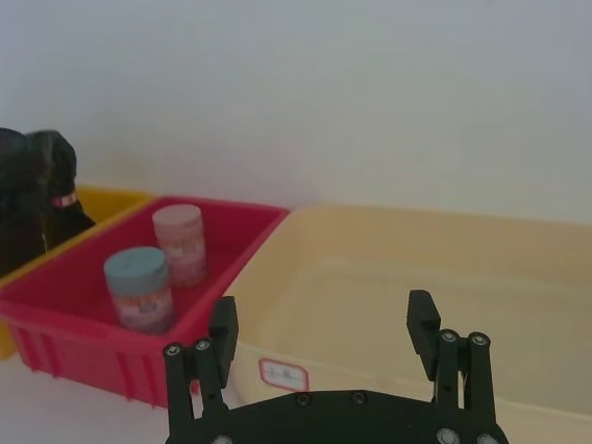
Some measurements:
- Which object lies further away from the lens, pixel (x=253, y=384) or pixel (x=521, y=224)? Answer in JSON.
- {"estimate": "pixel (x=521, y=224)"}
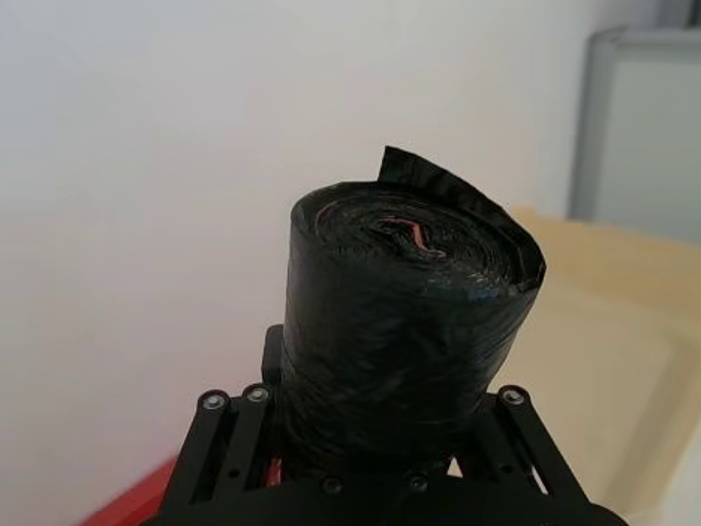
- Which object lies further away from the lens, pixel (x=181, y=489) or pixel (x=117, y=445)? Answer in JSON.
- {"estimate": "pixel (x=117, y=445)"}
